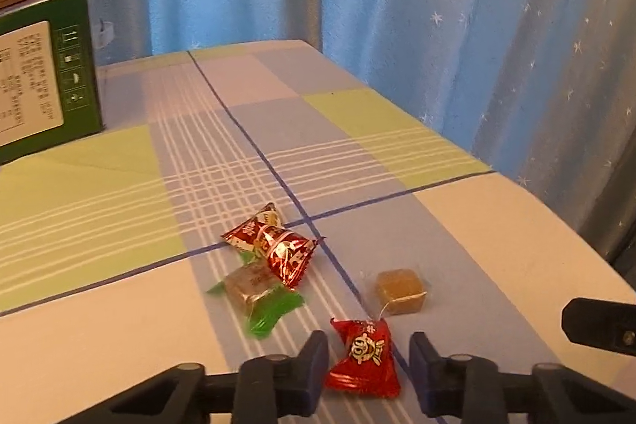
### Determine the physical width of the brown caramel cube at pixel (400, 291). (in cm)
I'd estimate 2.5 centimeters.

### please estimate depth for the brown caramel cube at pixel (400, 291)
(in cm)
19.2 centimeters, roughly.

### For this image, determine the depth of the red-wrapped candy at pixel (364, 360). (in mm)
Roughly 156 millimeters from the viewpoint.

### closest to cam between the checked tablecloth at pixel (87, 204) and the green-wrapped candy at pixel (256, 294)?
The green-wrapped candy, I think.

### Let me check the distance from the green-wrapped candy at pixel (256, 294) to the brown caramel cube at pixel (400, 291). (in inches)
They're about 2.7 inches apart.

